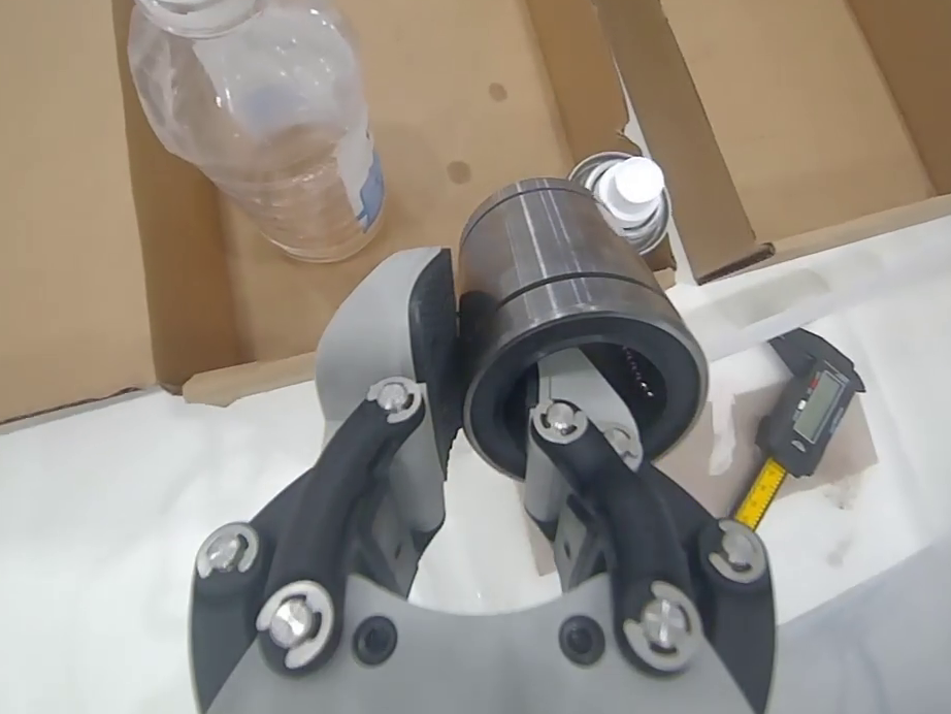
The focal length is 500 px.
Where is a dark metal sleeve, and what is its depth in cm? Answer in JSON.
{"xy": [571, 283], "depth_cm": 10.9}
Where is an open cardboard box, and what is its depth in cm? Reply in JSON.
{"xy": [468, 34], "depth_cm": 30.0}
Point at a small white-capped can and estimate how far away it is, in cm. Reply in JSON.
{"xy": [627, 193], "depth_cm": 16.8}
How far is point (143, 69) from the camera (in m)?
0.126
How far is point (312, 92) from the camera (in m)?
0.140
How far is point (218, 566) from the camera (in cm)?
7.1
